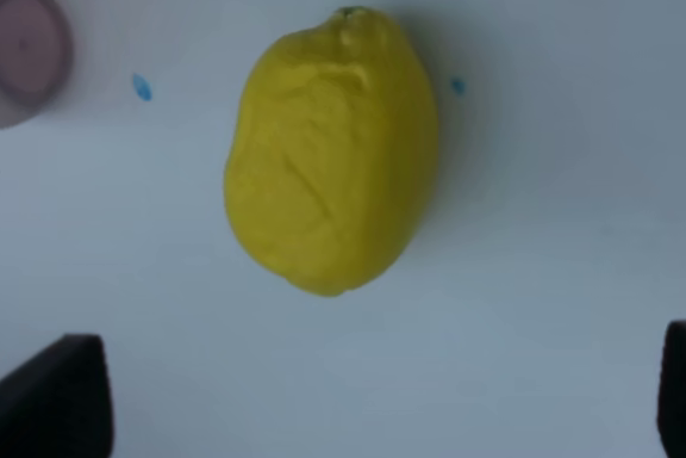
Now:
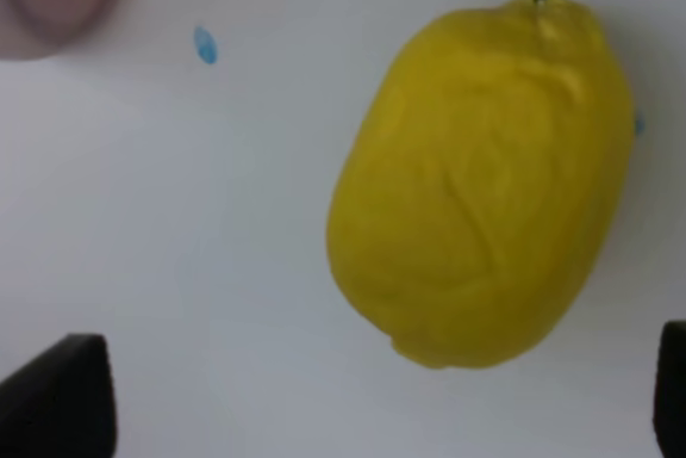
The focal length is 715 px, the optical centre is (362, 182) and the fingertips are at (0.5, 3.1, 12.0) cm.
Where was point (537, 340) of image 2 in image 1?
[393, 259]
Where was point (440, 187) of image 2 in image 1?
[283, 166]
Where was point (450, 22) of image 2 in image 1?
[278, 46]
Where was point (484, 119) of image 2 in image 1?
[301, 113]
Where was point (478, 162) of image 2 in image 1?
[303, 144]
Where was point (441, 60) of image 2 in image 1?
[273, 76]
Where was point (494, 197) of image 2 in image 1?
[319, 165]
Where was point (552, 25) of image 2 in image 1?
[348, 34]
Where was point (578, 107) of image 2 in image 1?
[366, 91]
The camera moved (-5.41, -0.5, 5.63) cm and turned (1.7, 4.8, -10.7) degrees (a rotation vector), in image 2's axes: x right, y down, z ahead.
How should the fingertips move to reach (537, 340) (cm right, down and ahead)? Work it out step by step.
Same point in image 1: (393, 259)
Lens distortion: small
Without the rotation = (393, 259) rotated by (-1.7, -4.8, 10.7) degrees = (317, 279)
Shift in x = 317 - 537 = -220 px
Pixels from centre = 317 - 362 = -45 px
Depth = (focal length * move right - pixels from centre * move ahead) / shift = (715 * (-5.41) - (-45) * 5.63) / (-220) = (-3868.15 - (-253.35)) / (-220) = -3614.8 / (-220) = 16.4 cm
Right of the camera = (x - centre x) * depth / focal length = (537 - 362) * 16.4 / 715 = 4.0 cm
Down from the camera = (y - centre y) * depth / focal length = (340 - 182) * 16.4 / 715 = 3.6 cm
From the fingertips = (right, down, depth) - fingertips = (4.0, 3.6, 16.4) - (0.5, 3.1, 12.0) = (3.5, 0.5, 4.4) cm
Would the fingertips close on that exact spot? no
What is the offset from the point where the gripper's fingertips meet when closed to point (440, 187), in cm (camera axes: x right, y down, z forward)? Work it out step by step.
Same point in image 1: (283, 166)
Lens distortion: small
Without the rotation = (283, 166) rotated by (-1.7, -4.8, 10.7) degrees = (225, 167)
Shift in x = 225 - 440 = -215 px
Pixels from centre = 225 - 362 = -137 px
Depth = (focal length * move right - pixels from centre * move ahead) / shift = (715 * (-5.41) - (-137) * 5.63) / (-215) = (-3868.15 - (-771.31)) / (-215) = -3096.84 / (-215) = 14.4 cm
Right of the camera = (x - centre x) * depth / focal length = (440 - 362) * 14.4 / 715 = 1.6 cm
Down from the camera = (y - centre y) * depth / focal length = (187 - 182) * 14.4 / 715 = 0.1 cm
From the fingertips = (right, down, depth) - fingertips = (1.6, 0.1, 14.4) - (0.5, 3.1, 12.0) = (1.1, -3.0, 2.4) cm
Would the fingertips close on that exact spot? no
